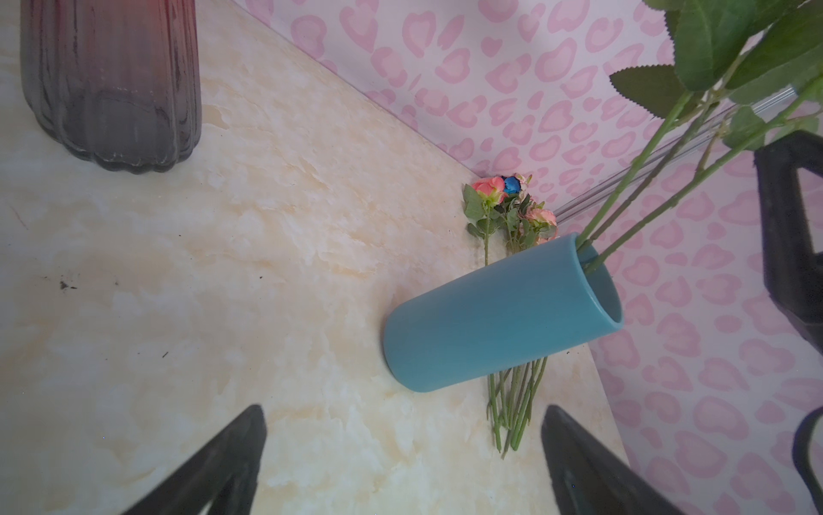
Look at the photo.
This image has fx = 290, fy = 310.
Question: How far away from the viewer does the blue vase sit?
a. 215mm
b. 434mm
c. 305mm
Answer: a. 215mm

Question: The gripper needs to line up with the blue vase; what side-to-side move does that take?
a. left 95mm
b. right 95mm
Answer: b. right 95mm

